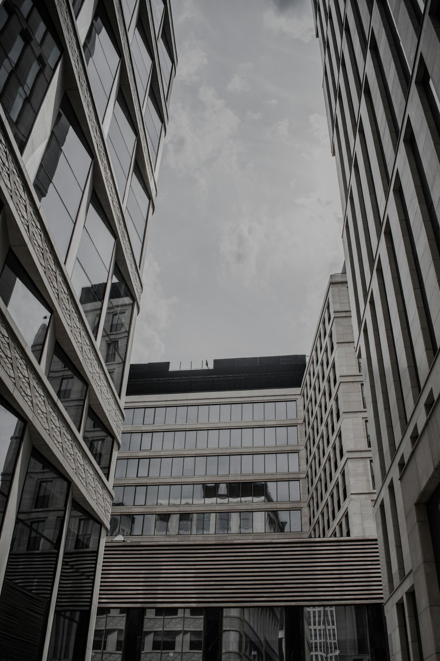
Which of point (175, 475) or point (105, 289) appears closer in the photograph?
point (105, 289)

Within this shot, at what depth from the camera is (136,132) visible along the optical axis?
2769 centimetres

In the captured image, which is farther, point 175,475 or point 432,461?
point 175,475

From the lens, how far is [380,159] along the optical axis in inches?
1030

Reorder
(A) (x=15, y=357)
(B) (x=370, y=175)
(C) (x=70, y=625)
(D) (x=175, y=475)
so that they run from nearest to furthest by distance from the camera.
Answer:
(A) (x=15, y=357) → (C) (x=70, y=625) → (B) (x=370, y=175) → (D) (x=175, y=475)

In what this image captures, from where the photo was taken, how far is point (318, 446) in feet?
173

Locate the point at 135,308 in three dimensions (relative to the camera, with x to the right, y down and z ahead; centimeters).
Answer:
(-401, -104, 2786)

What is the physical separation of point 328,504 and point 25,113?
129 feet

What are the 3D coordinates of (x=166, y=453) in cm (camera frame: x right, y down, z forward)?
(-568, 1302, 6222)

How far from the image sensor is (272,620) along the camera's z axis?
104 ft

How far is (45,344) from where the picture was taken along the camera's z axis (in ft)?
56.3

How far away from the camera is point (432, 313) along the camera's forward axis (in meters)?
18.4

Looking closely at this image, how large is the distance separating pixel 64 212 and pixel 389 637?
2023 centimetres

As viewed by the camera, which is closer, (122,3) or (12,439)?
(12,439)

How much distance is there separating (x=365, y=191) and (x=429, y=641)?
1963cm

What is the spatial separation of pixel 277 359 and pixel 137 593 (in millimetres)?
42170

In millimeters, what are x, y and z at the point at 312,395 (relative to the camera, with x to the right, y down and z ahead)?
(9095, 6360, 57781)

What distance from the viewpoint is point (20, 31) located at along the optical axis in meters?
15.7

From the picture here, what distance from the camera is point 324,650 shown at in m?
30.7

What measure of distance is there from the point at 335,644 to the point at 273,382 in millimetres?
37838

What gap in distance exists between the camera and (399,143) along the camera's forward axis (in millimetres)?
21859

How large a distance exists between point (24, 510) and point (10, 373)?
391cm

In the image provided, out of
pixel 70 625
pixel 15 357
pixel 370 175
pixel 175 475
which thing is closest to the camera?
pixel 15 357
